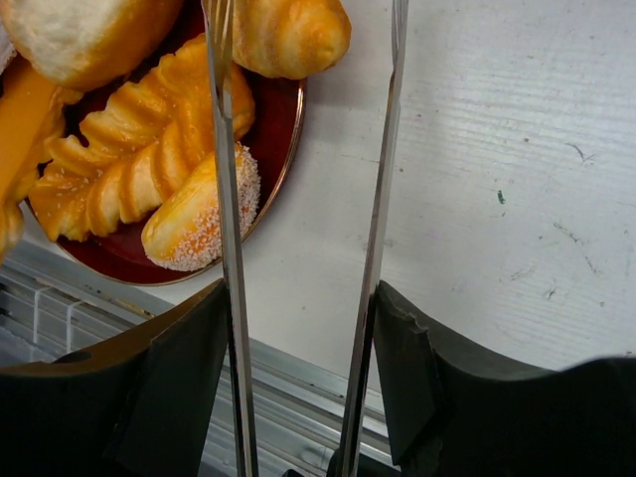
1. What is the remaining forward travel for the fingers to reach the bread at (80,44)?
around 6.6 inches
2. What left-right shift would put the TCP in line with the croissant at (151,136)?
left: 4.6 inches
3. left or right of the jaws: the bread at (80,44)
left
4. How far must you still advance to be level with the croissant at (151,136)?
around 6.2 inches
